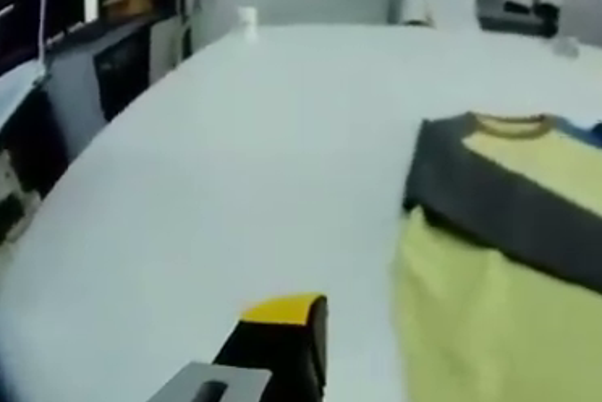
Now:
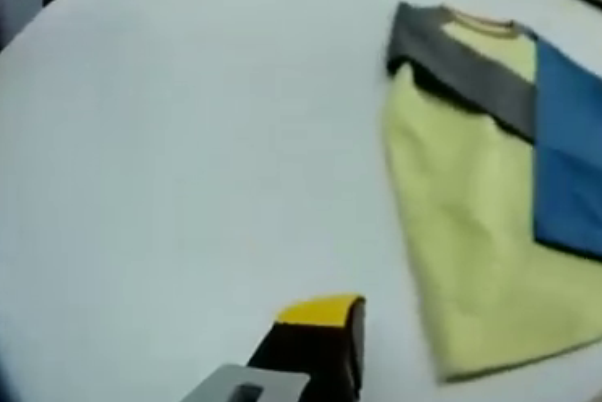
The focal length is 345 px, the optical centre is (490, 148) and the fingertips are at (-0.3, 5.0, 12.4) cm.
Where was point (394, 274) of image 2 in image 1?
out of view
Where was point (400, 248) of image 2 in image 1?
[398, 385]
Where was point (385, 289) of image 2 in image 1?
out of view
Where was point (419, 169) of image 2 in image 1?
[421, 316]
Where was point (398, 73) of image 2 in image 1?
[412, 214]
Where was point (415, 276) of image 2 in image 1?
out of view
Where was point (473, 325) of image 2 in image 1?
out of view
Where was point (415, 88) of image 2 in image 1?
[425, 228]
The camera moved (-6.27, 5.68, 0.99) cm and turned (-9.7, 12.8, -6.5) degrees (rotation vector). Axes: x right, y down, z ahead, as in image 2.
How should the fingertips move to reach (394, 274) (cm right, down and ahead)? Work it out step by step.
Same point in image 1: out of view, so can't triangulate
Depth by eye ≈ 14.5 cm
Right of the camera ≈ -4.4 cm
Down from the camera ≈ 5.7 cm
Offset = (right, down, depth) − fingertips = (-4.4, 5.7, 14.5) − (-0.3, 5.0, 12.4) = (-4.1, 0.7, 2.1) cm
Would closing now pinch that exact spot? no
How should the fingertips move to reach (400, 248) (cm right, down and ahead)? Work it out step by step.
Same point in image 1: (398, 385)
Lens distortion: too large to triangulate
Depth by eye ≈ 15.8 cm
Right of the camera ≈ -4.4 cm
Down from the camera ≈ 4.9 cm
Offset = (right, down, depth) − fingertips = (-4.4, 4.9, 15.8) − (-0.3, 5.0, 12.4) = (-4.1, -0.1, 3.4) cm
Would closing now pinch that exact spot? no
